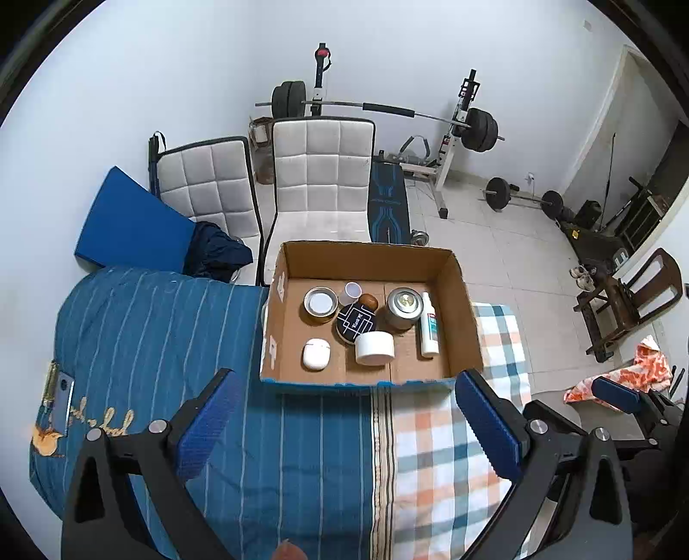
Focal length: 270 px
viewer distance to the white earbud case at (315, 354) (centimeters): 43.2
sensor-to-spot at (216, 95) distance (centimeters): 95.9
depth to the silver lidded jar at (321, 305) (centimeters): 48.0
more distant of the white spray bottle at (429, 330) / the blue mat at (129, 220): blue mat
sensor-to-metal canister at (404, 307) distance (centimeters): 45.7
real distance the blue mat at (129, 220) to the white earbud case at (315, 354) (centimeters): 69.0
the open cardboard box at (467, 319) depth (centimeters): 40.7
which farther the black patterned tin at (356, 323) vs the spot at (476, 266): spot at (476, 266)
